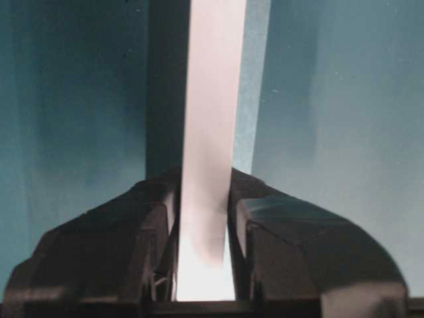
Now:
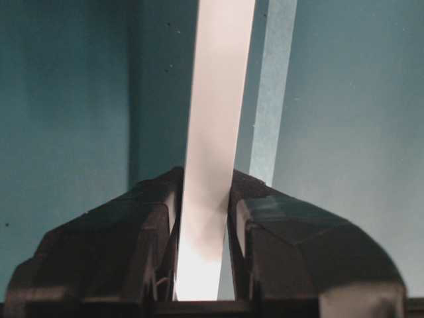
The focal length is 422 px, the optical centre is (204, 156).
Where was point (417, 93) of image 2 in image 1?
[410, 82]
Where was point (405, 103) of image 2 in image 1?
[397, 93]
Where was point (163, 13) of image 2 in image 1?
out of view
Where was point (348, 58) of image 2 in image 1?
[332, 43]
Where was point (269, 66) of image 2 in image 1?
[244, 52]
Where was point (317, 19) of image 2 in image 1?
out of view
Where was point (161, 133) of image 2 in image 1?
[122, 129]
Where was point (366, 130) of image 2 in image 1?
[353, 124]
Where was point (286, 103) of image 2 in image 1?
[263, 94]
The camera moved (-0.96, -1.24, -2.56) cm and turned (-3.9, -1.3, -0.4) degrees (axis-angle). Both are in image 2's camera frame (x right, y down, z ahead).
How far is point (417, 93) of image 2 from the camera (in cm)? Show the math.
In image 1: (410, 82)
Lens distortion: small
With the camera's turn undone = (410, 82) rotated by (3.9, 1.3, 0.4) degrees = (426, 52)
Parallax in y = 52 − 93 = -41 px
Pixels from centre = 52 − 156 = -104 px
Depth = (focal length × move down − pixels from centre × move ahead) / parallax = (422 × (-1.24) − (-104) × (-2.56)) / (-41) = (-523.28 − 266.24) / (-41) = -789.52 / (-41) = 19.3 cm
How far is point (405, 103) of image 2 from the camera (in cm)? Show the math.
In image 1: (397, 93)
Lens distortion: small
With the camera's turn undone = (397, 93) rotated by (3.9, 1.3, 0.4) degrees = (412, 64)
Parallax in y = 64 − 103 = -39 px
Pixels from centre = 64 − 156 = -92 px
Depth = (focal length × move down − pixels from centre × move ahead) / parallax = (422 × (-1.24) − (-92) × (-2.56)) / (-39) = (-523.28 − 235.52) / (-39) = -758.8 / (-39) = 19.5 cm
